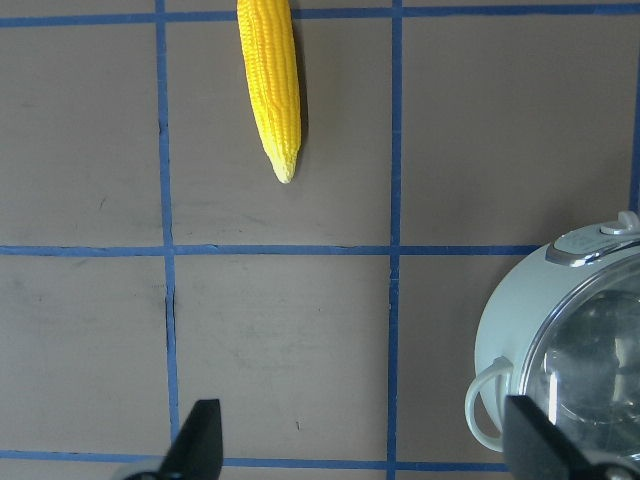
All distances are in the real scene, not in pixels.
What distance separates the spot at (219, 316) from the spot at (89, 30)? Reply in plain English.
About 12.9 inches.

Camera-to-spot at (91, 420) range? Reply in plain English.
That's 20.5 inches.

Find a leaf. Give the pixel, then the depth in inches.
No leaf in view, so I can't say.

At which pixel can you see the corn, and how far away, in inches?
(271, 85), 17.0 inches

